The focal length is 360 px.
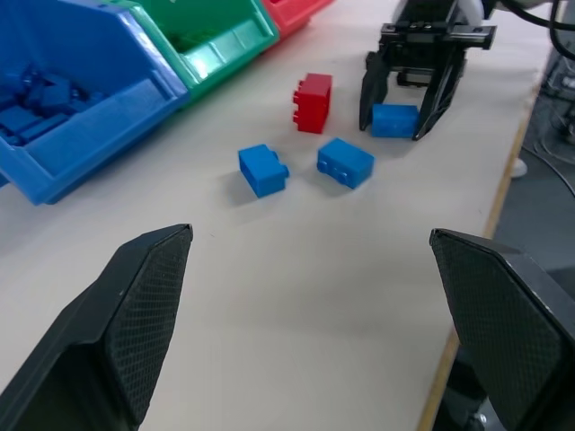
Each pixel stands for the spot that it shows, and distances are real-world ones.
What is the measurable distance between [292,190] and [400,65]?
0.144m

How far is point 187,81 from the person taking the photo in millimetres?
253

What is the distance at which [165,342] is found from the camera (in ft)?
0.260

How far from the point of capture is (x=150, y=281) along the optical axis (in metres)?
0.071

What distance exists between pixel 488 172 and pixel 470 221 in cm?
4.8

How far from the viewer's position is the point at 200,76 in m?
0.262

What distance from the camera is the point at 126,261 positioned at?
71mm

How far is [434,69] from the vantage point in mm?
266

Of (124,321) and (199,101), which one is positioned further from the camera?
(199,101)

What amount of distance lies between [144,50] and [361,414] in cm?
24.8

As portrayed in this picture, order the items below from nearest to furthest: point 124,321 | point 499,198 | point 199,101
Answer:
point 124,321 < point 499,198 < point 199,101

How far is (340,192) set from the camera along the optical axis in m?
0.220

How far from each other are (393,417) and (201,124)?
0.236 metres

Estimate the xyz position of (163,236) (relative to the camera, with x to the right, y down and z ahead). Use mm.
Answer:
(-29, 5, 83)

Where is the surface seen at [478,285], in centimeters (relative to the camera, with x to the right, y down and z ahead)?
(4.3, 1.5, 7.8)

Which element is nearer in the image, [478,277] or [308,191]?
[478,277]

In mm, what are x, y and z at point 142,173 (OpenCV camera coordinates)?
(-99, -29, 240)

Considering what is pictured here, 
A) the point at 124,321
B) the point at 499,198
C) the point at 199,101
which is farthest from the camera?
the point at 199,101

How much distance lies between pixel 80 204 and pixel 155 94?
87 millimetres

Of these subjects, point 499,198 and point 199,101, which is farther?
point 199,101

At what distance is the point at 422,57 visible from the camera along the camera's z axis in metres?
0.263

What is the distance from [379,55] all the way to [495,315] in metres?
0.247

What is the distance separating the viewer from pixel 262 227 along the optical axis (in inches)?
7.99
